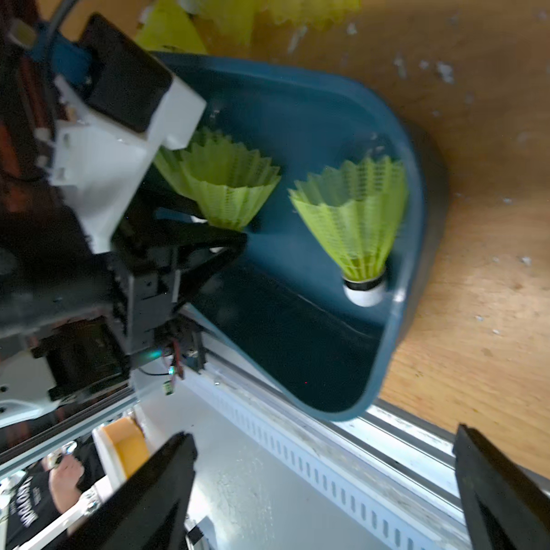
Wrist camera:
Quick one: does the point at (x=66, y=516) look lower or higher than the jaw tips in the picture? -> In the picture, the point at (x=66, y=516) appears lower than the jaw tips.
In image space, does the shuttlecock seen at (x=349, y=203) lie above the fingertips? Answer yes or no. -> Yes.
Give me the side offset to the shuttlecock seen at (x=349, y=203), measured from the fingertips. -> About 15 millimeters right.
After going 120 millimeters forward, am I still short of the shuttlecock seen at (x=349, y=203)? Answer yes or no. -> no
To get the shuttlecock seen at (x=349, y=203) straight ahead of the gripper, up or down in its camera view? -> I'd say up.
